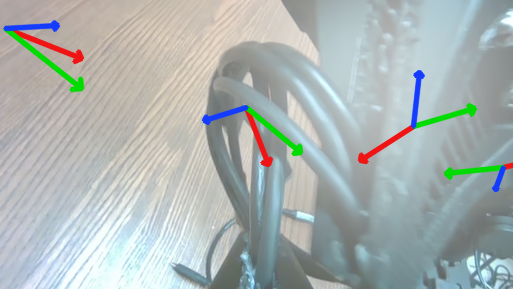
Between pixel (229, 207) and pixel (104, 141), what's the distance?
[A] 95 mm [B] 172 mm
[B]
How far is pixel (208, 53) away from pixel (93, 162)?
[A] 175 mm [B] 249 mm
[B]
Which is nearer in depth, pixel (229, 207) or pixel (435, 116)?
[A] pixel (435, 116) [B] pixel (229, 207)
[A]
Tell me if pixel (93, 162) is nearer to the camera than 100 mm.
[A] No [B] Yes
[A]
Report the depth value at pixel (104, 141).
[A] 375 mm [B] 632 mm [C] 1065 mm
[A]
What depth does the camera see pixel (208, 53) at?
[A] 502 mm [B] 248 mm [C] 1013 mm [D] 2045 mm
[A]
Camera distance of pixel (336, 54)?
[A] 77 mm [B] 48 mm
[A]
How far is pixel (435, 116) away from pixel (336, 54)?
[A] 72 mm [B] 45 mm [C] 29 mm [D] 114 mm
[C]
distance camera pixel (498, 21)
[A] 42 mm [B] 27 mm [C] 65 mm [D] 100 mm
[C]
